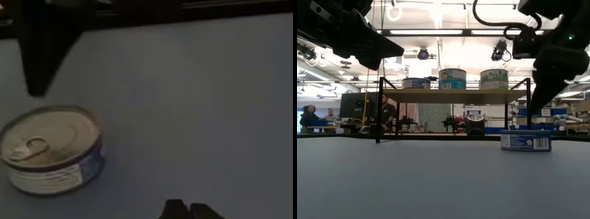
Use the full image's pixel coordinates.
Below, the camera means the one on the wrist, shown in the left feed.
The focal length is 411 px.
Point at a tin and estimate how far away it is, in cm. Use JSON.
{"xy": [52, 148], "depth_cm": 32.1}
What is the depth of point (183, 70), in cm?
47.6
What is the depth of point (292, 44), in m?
0.52
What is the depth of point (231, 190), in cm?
32.1
